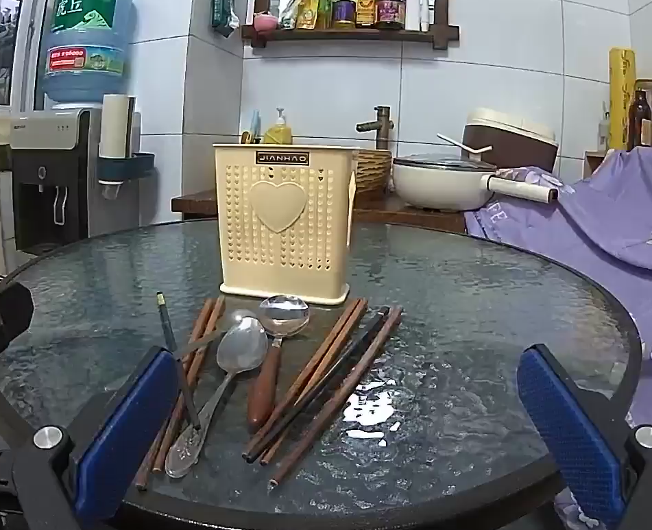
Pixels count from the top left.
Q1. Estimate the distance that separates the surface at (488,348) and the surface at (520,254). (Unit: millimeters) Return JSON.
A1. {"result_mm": 371}

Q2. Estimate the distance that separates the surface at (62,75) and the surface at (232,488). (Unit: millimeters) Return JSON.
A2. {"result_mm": 1183}

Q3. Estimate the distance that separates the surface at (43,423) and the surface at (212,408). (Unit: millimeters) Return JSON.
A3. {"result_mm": 112}

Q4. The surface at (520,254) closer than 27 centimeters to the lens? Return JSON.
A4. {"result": false}

